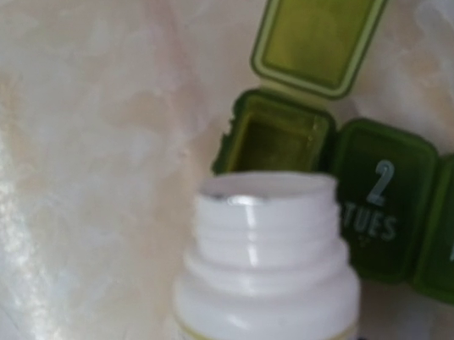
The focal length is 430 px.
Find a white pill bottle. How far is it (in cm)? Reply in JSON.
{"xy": [267, 273], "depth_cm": 6.1}
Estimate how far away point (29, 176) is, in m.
0.134
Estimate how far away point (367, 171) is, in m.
0.112
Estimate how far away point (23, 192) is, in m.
0.133
